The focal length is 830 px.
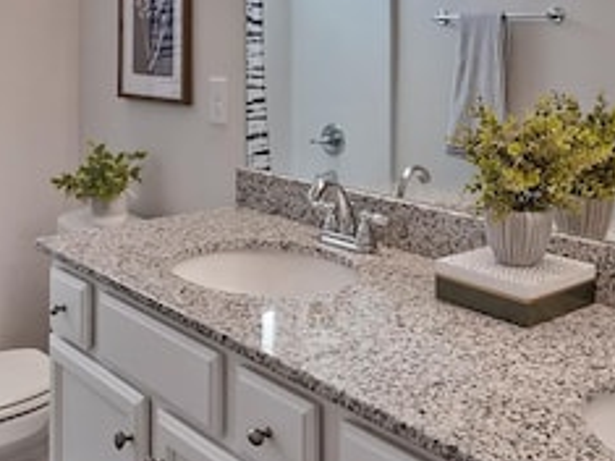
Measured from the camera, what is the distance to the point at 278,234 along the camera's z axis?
1.83 meters

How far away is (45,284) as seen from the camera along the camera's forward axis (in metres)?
2.79

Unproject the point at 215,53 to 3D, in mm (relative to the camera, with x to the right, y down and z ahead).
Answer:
(-245, -472, 2158)

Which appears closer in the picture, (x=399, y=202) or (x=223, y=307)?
(x=223, y=307)

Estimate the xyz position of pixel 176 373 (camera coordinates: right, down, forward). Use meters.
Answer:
(-0.21, 0.22, 1.35)

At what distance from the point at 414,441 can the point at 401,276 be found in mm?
603

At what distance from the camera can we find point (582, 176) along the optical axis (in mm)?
1345

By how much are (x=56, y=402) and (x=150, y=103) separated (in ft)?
3.15

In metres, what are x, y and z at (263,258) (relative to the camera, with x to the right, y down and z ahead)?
(-0.10, 0.05, 1.78)

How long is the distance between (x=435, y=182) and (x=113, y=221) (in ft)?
3.40

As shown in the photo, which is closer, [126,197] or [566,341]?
[566,341]

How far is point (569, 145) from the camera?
4.31 feet

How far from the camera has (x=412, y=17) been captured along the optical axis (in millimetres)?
1651

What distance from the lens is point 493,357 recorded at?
111 centimetres

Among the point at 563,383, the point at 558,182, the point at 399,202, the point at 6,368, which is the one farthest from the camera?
the point at 6,368

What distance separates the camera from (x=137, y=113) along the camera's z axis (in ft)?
8.12

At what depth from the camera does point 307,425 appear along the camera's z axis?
110 centimetres

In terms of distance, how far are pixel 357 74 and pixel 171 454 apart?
0.89 m

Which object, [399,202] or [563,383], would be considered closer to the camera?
[563,383]

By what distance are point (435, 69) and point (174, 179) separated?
99 centimetres

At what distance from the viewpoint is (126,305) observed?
149 cm

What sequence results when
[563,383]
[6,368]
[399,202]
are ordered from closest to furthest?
[563,383]
[399,202]
[6,368]

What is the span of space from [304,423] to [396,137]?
0.80 metres
